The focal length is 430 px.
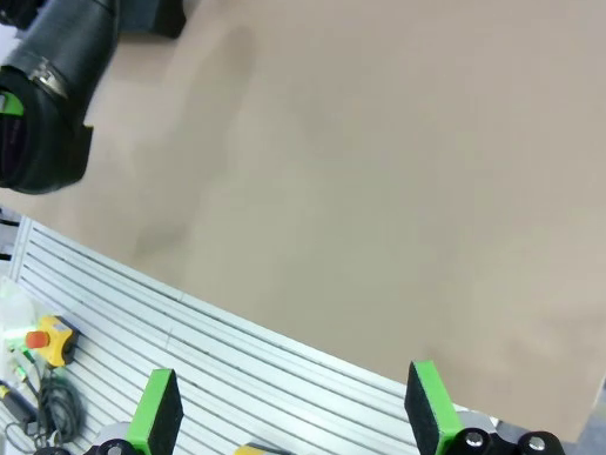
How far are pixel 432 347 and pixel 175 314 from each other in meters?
0.442

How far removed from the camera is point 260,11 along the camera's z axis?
0.561 m

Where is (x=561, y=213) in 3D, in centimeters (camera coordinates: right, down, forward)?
(28.0, -1.9, 40.3)

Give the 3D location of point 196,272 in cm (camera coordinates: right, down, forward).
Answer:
(-13.6, 5.6, 53.4)

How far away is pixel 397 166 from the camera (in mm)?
470

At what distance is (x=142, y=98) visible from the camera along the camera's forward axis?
1.999 feet

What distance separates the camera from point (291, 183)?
0.508 metres

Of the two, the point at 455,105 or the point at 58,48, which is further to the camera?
the point at 455,105

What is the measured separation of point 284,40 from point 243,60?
63 millimetres

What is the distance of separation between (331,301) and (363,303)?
0.036m

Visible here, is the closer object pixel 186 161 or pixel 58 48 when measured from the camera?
pixel 58 48

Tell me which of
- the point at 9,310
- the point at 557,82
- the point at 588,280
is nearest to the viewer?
the point at 588,280

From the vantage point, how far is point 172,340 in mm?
689

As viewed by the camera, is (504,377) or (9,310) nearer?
(504,377)

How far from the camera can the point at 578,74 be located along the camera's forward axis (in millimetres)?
411

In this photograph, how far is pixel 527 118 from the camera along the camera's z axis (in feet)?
1.403

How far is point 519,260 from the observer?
0.413 m

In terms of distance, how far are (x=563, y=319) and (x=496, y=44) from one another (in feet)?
1.065

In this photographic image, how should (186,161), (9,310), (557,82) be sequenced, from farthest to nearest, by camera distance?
(9,310), (186,161), (557,82)

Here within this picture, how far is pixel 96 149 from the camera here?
2.059ft

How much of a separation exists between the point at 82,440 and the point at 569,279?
0.899 m

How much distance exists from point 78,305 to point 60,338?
3.23 inches

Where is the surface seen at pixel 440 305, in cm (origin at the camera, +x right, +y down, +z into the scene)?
(14.7, 8.1, 43.4)
